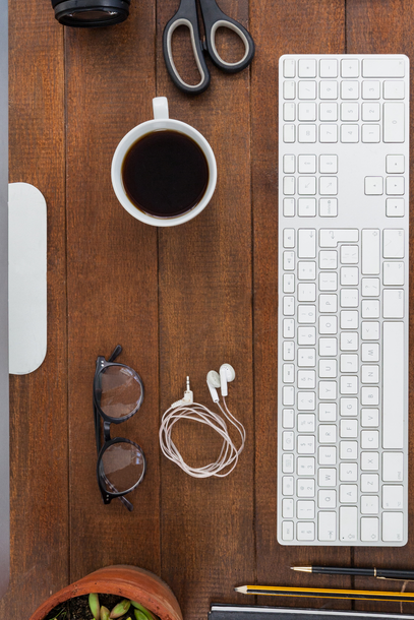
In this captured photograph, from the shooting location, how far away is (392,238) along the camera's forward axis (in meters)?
0.75

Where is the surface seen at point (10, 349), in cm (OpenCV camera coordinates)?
(-25, 5, 79)

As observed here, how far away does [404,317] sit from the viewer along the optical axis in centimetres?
76

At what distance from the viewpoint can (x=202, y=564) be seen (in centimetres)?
81

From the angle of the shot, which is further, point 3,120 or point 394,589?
point 394,589

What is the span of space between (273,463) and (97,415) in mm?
229

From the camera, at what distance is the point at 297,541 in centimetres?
77

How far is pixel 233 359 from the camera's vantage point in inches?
31.7

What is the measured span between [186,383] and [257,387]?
89 millimetres

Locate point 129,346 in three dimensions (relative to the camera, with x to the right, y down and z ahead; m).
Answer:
(-0.10, 0.05, 0.80)

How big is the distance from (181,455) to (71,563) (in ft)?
0.66

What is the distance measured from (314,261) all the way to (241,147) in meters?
0.17

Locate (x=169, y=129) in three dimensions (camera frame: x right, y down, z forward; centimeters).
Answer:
(-4, -20, 70)

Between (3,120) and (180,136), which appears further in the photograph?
(180,136)

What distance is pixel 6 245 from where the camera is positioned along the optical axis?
58cm

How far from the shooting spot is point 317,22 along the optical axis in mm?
787

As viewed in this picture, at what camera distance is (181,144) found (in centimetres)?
71

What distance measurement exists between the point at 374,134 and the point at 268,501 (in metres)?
0.46

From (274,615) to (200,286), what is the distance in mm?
413

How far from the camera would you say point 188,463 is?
81 cm

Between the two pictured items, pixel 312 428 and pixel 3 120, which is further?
pixel 312 428
